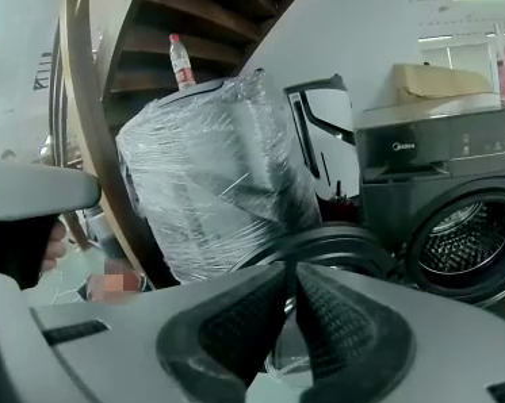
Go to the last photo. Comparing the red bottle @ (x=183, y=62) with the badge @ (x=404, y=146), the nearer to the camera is the badge.
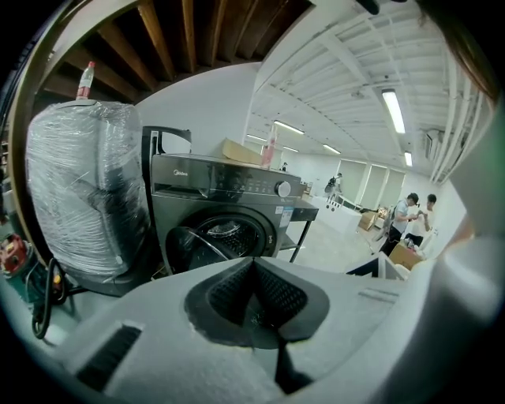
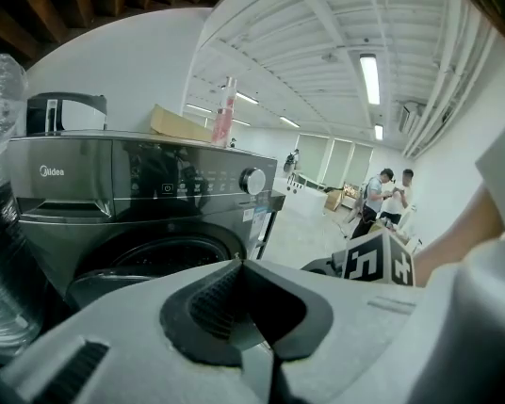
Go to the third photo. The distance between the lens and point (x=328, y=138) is 510.9 centimeters.
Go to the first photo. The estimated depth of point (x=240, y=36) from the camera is 131.4 centimeters.
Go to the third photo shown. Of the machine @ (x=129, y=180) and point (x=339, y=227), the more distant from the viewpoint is point (x=339, y=227).
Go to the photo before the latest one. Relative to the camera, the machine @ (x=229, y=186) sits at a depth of 40.5 centimeters.
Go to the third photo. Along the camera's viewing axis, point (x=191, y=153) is 22.0 centimeters out.
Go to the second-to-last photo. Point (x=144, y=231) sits 65.2 centimeters from the camera.
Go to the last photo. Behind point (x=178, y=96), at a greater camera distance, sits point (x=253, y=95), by 234.3 centimeters.
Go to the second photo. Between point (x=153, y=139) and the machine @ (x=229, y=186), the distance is 109.5 centimeters.
